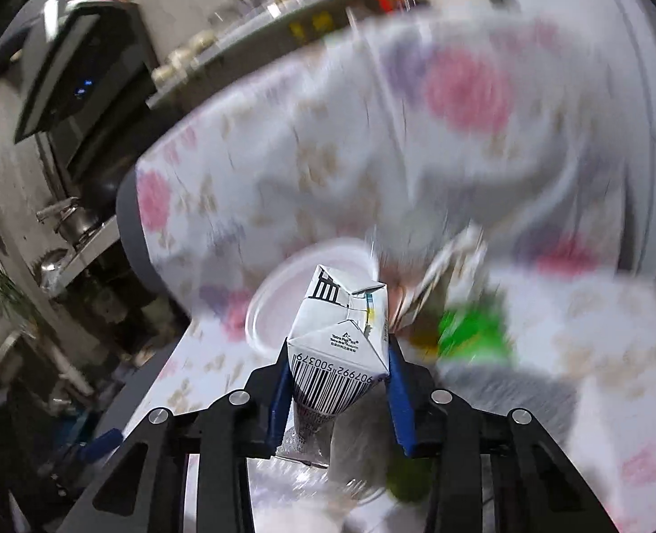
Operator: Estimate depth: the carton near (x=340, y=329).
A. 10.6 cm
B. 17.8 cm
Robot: A
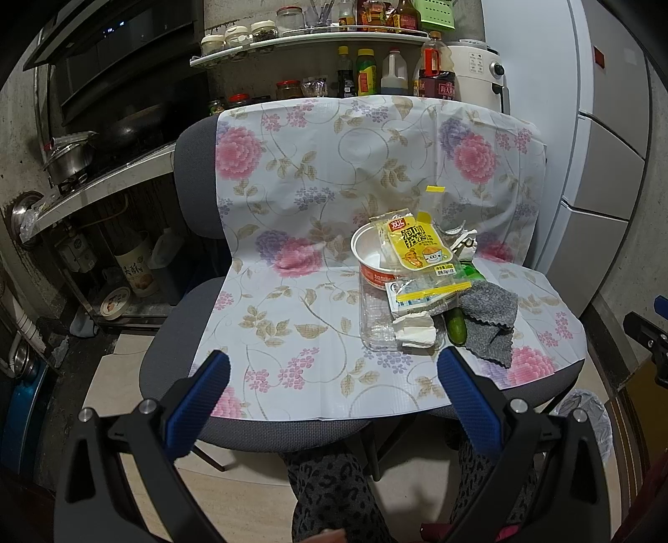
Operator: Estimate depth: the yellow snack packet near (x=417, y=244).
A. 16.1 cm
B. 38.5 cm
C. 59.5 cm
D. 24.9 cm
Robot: B
